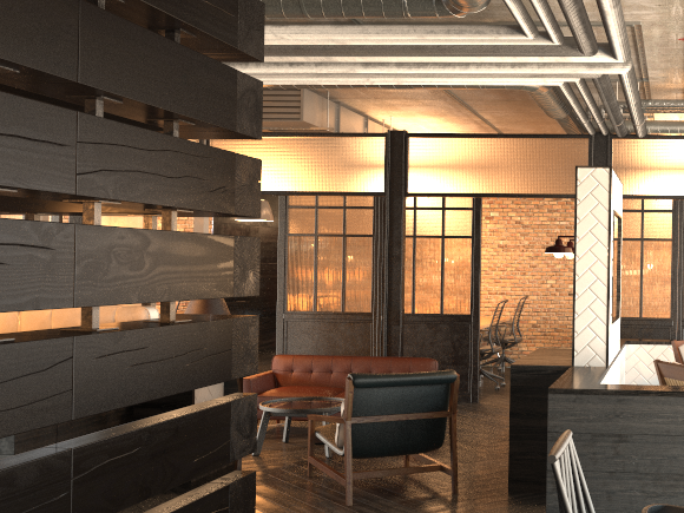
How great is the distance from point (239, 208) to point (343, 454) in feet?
6.80

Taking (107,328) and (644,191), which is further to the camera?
(644,191)

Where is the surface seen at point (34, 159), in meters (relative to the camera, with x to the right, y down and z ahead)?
(-0.94, -0.31, 3.53)

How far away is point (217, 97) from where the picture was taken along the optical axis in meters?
4.70

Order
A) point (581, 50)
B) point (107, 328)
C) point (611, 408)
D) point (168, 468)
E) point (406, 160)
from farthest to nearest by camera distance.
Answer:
point (406, 160) → point (581, 50) → point (611, 408) → point (168, 468) → point (107, 328)

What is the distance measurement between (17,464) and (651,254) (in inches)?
301

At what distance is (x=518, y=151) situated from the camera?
30.5ft

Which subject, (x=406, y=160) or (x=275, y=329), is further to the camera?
(x=275, y=329)

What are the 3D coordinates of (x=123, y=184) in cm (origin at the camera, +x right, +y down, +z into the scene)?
(-77, -27, 401)

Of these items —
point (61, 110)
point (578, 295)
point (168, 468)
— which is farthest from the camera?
point (578, 295)

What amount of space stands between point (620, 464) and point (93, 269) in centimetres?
270

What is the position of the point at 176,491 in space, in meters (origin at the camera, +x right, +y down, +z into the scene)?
(-0.67, 1.00, 4.52)

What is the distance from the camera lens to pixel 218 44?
481cm

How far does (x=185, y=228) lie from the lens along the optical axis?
1570 centimetres

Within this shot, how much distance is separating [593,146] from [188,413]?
224 inches

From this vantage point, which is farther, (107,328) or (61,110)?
(107,328)

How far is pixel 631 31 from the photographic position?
6.52 m

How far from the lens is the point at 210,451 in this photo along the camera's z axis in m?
4.69

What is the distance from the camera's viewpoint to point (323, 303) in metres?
11.0

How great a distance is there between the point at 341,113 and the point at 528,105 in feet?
6.19

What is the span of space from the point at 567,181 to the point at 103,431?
607 centimetres

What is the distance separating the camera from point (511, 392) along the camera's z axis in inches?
247

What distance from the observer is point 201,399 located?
4.72m
